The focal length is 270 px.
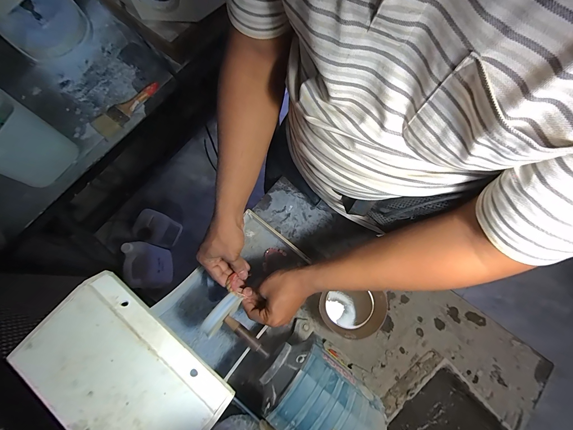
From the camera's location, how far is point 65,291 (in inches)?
37.17

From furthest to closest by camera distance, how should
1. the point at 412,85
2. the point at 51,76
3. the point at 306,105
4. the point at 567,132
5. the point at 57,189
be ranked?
the point at 51,76 → the point at 57,189 → the point at 306,105 → the point at 412,85 → the point at 567,132

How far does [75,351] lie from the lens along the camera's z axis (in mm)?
255

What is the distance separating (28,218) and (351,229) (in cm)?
75.7

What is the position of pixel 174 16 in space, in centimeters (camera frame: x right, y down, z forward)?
(-28.3, -50.3, 67.8)

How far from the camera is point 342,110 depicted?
299 millimetres

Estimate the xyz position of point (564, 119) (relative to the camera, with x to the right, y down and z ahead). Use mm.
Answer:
(176, -60, 170)

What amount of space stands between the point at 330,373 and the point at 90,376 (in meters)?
0.303

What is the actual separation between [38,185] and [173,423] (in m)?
0.743

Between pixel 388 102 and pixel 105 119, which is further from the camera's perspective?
pixel 105 119

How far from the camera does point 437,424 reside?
1.696ft

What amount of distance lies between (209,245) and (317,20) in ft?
1.115

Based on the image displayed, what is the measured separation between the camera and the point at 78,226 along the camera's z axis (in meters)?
1.155

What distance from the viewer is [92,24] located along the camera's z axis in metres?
0.793

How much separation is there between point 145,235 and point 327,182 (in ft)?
3.321

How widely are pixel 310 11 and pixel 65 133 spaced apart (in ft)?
2.424

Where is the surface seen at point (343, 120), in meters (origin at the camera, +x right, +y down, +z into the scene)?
(0.061, -0.102, 0.289)

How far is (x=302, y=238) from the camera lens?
0.623m

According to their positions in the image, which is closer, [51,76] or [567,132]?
[567,132]

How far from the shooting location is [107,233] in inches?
51.87

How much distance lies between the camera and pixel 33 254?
987 mm

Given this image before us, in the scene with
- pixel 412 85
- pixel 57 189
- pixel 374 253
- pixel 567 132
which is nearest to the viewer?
pixel 567 132

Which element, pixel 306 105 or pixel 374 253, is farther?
pixel 374 253
